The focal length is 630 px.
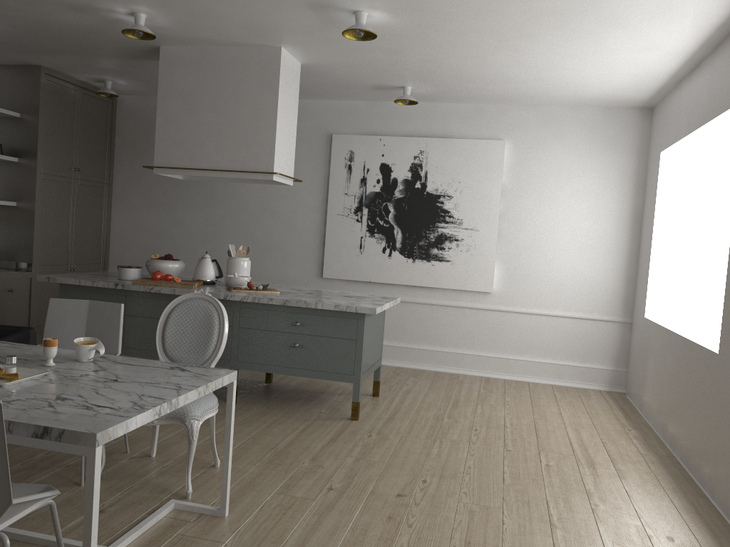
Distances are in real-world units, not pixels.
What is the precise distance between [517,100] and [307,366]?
291cm

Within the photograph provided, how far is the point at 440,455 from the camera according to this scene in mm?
3399

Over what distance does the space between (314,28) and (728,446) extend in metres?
3.15

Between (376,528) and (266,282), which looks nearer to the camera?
(376,528)

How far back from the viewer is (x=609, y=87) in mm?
4669

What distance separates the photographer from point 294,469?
9.98 feet

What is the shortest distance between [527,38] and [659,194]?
185 centimetres

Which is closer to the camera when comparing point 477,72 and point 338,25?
point 338,25

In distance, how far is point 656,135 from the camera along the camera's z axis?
16.3ft

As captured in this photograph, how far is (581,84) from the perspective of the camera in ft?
15.2

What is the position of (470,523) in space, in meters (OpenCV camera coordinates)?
(0.43, 1.03, 2.60)

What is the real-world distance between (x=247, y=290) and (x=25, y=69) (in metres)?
2.96

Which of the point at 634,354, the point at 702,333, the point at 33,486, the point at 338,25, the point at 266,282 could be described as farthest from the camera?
the point at 266,282

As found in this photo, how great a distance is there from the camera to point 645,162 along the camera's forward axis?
5232mm

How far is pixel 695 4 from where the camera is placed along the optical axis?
3.05 m

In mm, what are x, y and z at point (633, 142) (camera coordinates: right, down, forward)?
(2227, -1091, 5244)

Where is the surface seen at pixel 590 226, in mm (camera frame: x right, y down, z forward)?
(1907, -395, 5344)

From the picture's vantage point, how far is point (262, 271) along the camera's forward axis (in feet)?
19.7

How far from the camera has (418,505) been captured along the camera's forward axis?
273 centimetres

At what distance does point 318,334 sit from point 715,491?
2281 millimetres

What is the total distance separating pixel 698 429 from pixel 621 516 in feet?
2.97

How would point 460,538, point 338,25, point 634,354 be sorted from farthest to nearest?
point 634,354 → point 338,25 → point 460,538

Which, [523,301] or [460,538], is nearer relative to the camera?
[460,538]
